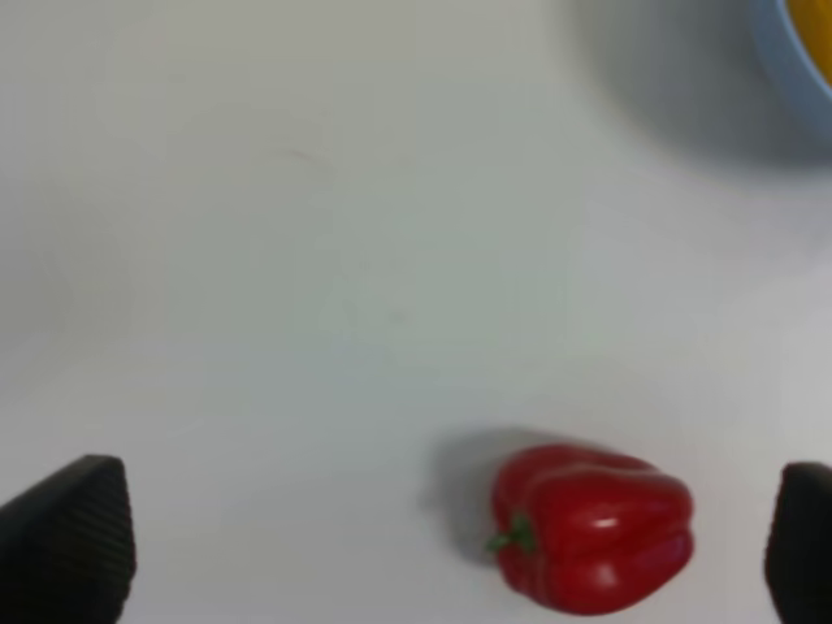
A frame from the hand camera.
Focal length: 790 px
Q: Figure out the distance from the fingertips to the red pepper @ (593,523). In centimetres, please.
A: Approximately 21.5 centimeters.
